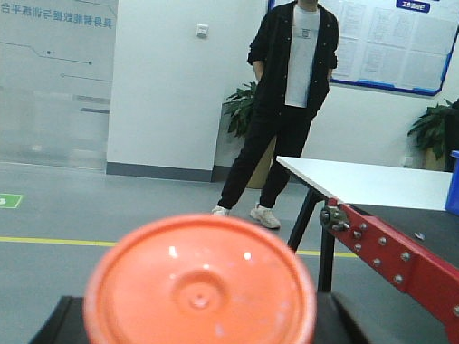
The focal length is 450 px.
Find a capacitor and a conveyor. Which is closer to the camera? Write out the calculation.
Capacitor: at (199, 312), depth ~ 8.4 cm
Conveyor: at (430, 231), depth ~ 96.5 cm
Compare the depths: 8.4 < 96.5
Closer: capacitor
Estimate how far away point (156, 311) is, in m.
0.08
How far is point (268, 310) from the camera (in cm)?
8.4
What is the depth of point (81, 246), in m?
2.52
